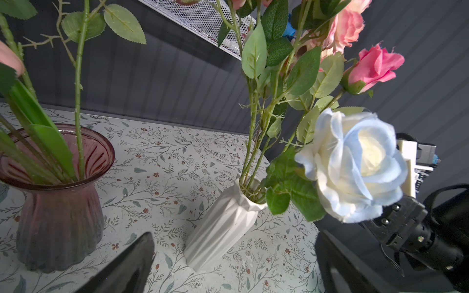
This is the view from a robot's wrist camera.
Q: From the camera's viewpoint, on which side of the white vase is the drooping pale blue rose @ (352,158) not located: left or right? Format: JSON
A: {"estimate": "left"}
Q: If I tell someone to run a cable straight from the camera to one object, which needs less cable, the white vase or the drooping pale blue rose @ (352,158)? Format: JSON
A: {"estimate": "the drooping pale blue rose"}
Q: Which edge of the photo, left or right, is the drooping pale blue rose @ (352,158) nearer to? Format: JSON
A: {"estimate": "right"}
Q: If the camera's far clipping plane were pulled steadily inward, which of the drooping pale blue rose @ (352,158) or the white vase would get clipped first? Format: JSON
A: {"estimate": "the white vase"}
